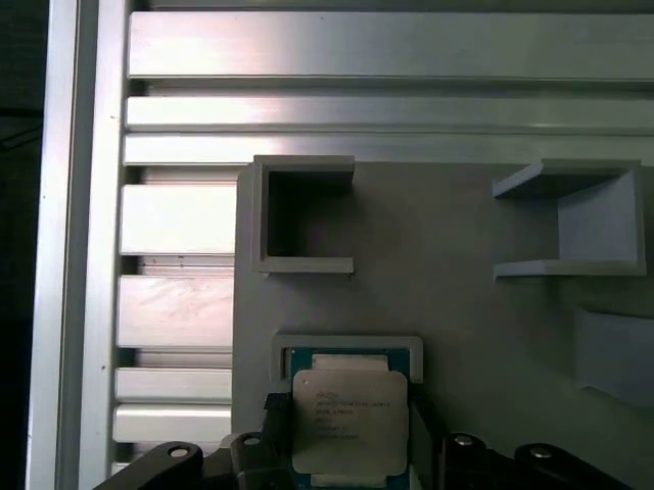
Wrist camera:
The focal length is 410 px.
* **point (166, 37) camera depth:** 18.2 cm
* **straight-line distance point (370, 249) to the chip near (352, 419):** 6.6 cm
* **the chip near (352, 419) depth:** 14.7 cm
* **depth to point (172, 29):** 18.2 cm
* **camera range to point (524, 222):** 16.8 cm
